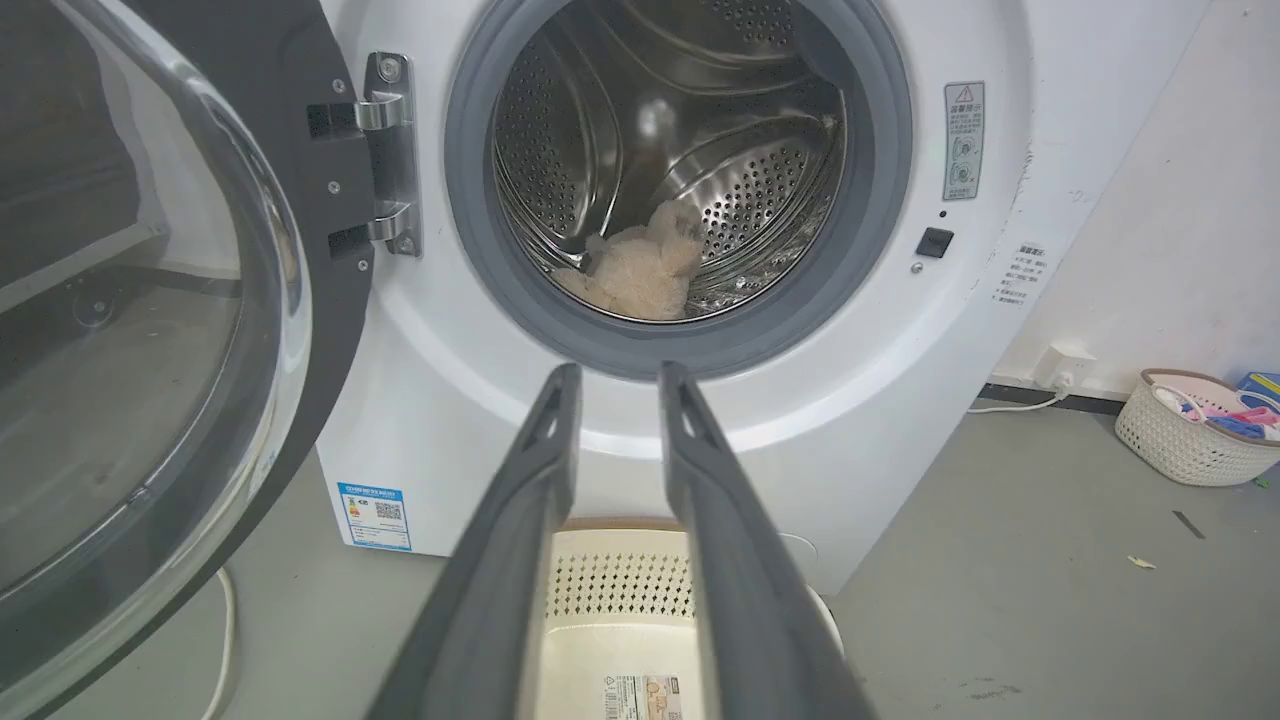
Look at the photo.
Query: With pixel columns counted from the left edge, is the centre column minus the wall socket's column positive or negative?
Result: Negative.
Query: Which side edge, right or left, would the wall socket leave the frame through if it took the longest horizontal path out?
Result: Left.
